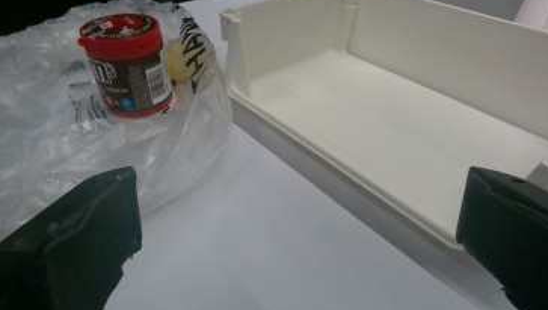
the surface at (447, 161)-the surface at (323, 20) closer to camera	the surface at (447, 161)
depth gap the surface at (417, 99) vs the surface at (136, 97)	0.06 metres
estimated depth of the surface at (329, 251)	0.21 metres
